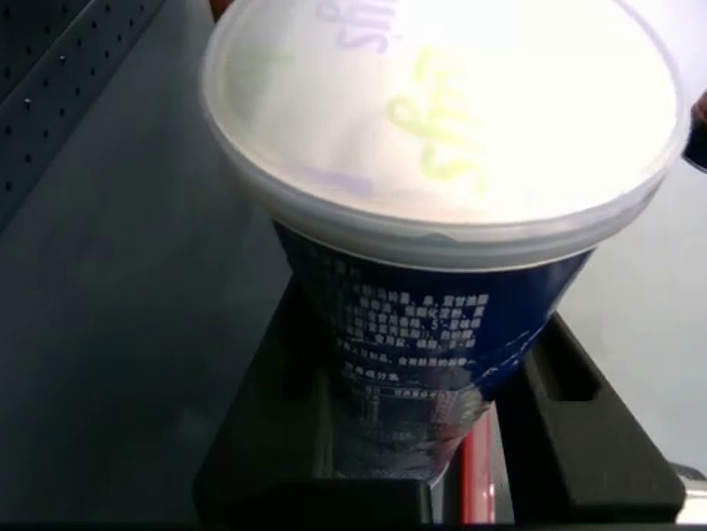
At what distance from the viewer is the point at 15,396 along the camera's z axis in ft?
0.83

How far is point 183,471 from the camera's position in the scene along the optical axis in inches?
8.95

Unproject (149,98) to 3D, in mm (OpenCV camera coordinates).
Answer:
(-164, -134, 396)

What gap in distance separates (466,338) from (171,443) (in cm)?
21.5

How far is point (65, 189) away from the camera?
33.8 centimetres

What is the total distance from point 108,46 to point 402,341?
1.453 ft

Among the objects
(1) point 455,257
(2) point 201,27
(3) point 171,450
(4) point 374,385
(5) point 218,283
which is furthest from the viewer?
(2) point 201,27

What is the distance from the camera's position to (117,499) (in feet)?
0.73

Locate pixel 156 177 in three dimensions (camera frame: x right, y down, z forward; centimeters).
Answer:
(-13.6, -6.1, 34.2)

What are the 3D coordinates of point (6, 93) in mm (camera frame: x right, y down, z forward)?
(-218, -108, 313)

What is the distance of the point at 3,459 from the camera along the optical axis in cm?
23.5

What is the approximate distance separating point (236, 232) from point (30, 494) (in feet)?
0.56

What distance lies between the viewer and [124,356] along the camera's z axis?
0.26m

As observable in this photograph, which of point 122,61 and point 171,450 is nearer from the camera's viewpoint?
point 171,450

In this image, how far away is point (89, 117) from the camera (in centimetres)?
38.5

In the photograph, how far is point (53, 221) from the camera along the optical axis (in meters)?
0.32

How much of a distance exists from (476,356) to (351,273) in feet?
0.08

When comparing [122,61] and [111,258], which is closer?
[111,258]

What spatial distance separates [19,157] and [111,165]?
0.05 m

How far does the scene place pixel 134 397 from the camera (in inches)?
9.81

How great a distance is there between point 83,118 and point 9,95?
68 millimetres

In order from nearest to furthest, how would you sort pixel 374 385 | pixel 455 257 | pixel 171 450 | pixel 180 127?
pixel 455 257
pixel 374 385
pixel 171 450
pixel 180 127

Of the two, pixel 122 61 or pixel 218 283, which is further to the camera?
pixel 122 61
